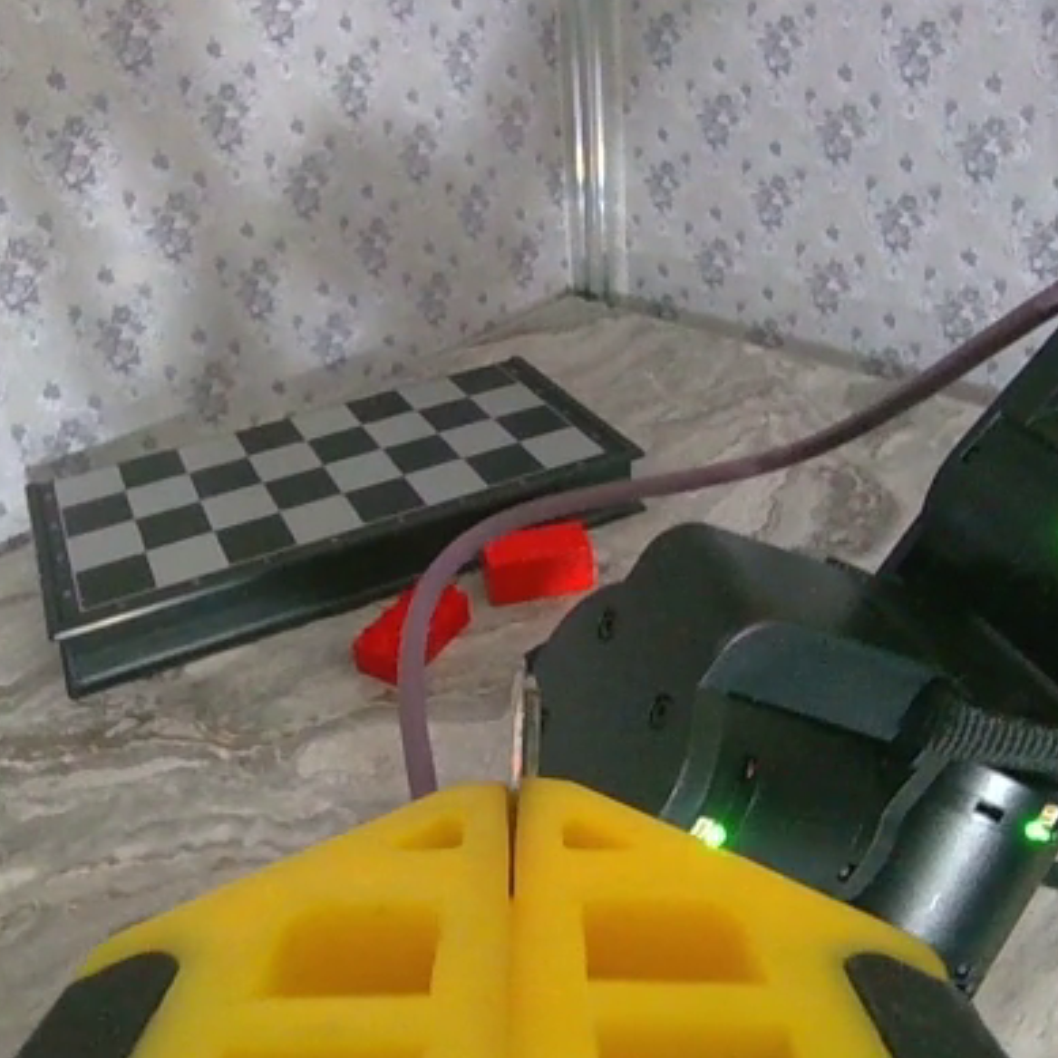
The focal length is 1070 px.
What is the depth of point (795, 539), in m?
0.639
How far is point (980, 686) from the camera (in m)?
0.209
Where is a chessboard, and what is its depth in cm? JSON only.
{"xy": [180, 553], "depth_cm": 60.4}
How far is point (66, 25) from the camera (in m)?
0.665
